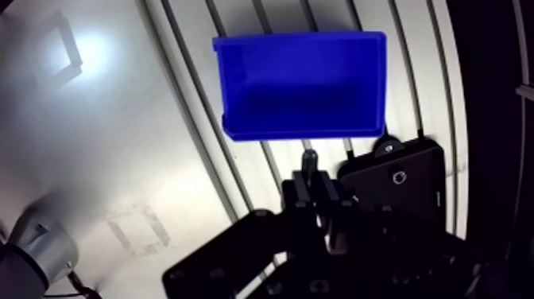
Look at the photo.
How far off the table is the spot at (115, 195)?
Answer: It's 0.0 cm up.
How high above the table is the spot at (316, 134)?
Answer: It's 6.0 cm up.
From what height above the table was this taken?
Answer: It's 34.6 cm up.
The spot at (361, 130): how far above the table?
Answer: Its height is 6.5 cm.
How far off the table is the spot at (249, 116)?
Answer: It's 2.4 cm up.
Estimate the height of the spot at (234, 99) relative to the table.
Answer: Its height is 1.8 cm.
